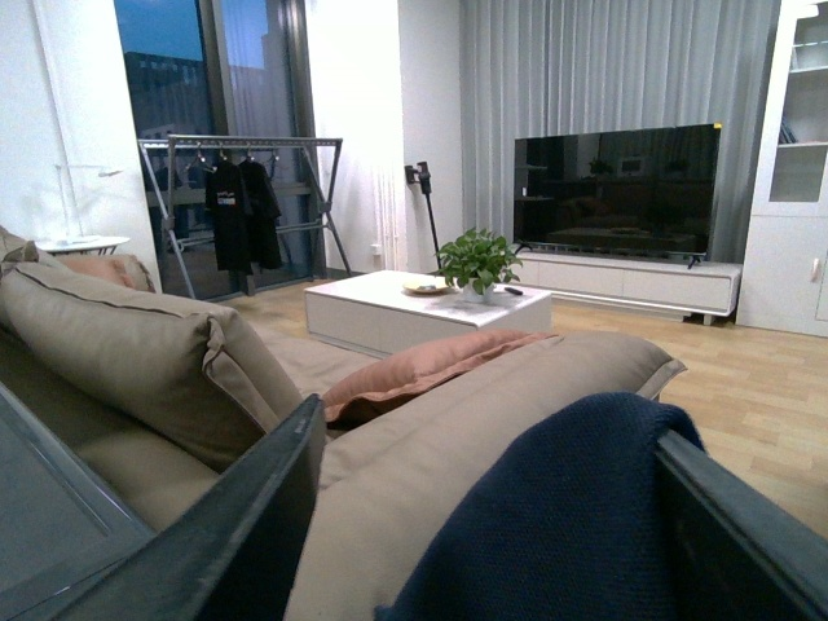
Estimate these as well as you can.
(1) Is the target, the navy knit cloth at pixel (571, 518), left or right of where the fingers are?
Solution: right
